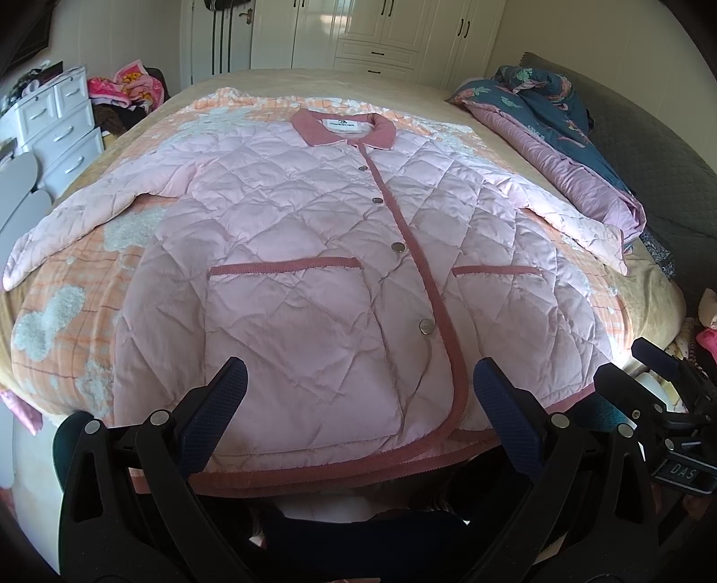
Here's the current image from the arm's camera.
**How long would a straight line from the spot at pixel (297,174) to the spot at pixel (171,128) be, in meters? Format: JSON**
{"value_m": 0.470}

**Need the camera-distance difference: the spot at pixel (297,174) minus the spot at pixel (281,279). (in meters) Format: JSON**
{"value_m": 0.142}

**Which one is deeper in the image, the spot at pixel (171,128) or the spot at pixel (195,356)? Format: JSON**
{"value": "spot at pixel (171,128)"}

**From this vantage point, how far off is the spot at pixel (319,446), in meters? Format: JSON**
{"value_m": 0.173}

